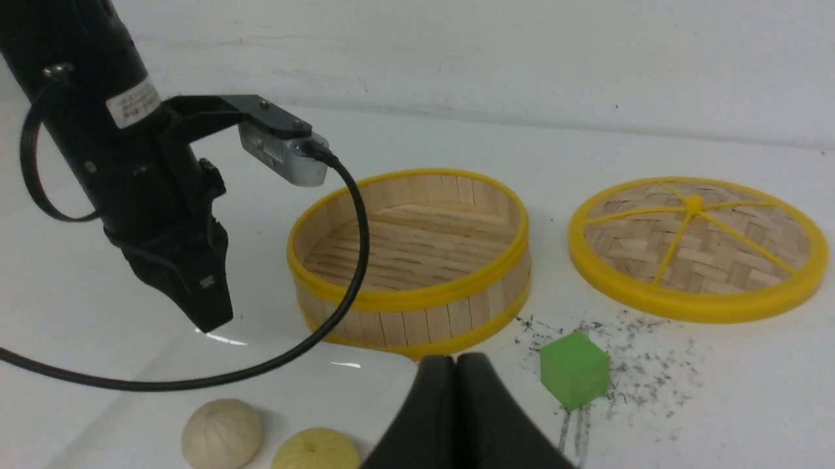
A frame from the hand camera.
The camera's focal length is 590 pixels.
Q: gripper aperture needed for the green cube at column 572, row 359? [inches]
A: 2.0 inches.
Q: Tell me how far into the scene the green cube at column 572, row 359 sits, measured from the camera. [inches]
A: 16.1 inches.
